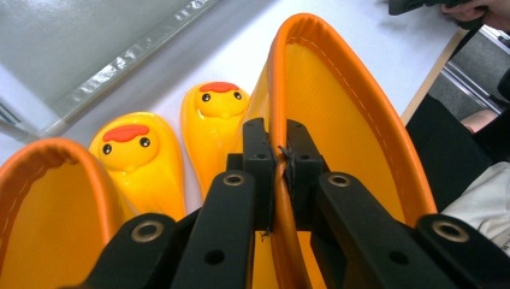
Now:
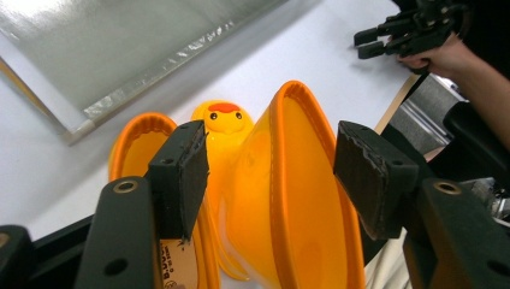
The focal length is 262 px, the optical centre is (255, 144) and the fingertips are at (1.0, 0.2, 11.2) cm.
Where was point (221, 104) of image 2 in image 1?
[216, 83]
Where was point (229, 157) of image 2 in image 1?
[225, 145]
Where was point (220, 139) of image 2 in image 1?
[215, 124]
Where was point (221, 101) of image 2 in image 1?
[216, 81]
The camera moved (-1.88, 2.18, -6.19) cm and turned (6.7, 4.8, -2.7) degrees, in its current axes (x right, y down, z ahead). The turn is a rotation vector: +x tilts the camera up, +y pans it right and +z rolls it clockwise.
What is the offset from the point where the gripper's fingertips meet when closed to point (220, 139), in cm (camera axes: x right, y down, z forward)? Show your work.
Match in image 1: (215, 124)
Lens distortion: small
Corrected for the turn = (215, 124) rotated by (-6.7, -4.8, 2.7) degrees = (193, 152)
Parallax in x = 193 − 220 = -27 px
Pixels from centre = 193 − 255 = -62 px
Depth = (focal length × move right − pixels from centre × move ahead) / parallax = (262 × (-1.88) − (-62) × (-6.19)) / (-27) = (-492.56 − 383.78) / (-27) = -876.34 / (-27) = 32.5 cm
Right of the camera = (x − centre x) × depth / focal length = (220 − 255) × 32.5 / 262 = -4.3 cm
Down from the camera = (y − centre y) × depth / focal length = (139 − 144) × 32.5 / 262 = -0.6 cm
From the fingertips = (right, down, depth) − fingertips = (-4.3, -0.6, 32.5) − (1.0, 0.2, 11.2) = (-5.3, -0.8, 21.3) cm
Is that point where the fingertips would close? no
